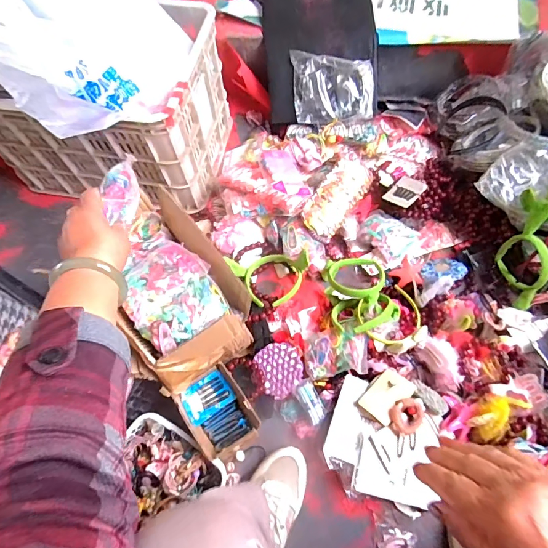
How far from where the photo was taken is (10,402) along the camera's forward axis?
10.15 inches

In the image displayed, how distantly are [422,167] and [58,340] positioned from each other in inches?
35.49

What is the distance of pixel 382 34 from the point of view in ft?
3.051

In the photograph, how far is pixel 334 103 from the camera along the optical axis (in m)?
0.948

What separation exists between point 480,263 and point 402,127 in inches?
15.41

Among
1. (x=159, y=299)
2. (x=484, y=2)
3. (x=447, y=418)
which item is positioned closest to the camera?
(x=159, y=299)

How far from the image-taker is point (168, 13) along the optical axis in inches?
32.31

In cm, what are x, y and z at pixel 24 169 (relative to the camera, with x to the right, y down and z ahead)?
(-61.2, -25.6, 92.1)

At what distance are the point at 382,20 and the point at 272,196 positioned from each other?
593mm

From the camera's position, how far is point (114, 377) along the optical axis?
0.314 metres

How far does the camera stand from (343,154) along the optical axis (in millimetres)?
916

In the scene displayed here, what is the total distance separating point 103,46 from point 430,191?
74.0 cm

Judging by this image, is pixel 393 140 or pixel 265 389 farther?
pixel 393 140

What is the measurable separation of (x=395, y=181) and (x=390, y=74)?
14.01 inches

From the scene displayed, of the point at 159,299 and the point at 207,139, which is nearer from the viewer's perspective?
the point at 159,299

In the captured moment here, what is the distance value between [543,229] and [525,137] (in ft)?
0.657

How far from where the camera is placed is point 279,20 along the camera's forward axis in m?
0.961

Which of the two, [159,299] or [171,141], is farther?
[171,141]

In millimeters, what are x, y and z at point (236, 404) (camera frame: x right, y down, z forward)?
(-67, 232, 668)

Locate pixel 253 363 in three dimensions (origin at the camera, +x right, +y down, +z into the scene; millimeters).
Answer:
(-40, 174, 730)

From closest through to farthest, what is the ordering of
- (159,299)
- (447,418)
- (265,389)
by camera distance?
1. (159,299)
2. (447,418)
3. (265,389)

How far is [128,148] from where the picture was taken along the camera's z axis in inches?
30.02

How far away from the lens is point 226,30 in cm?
98.9
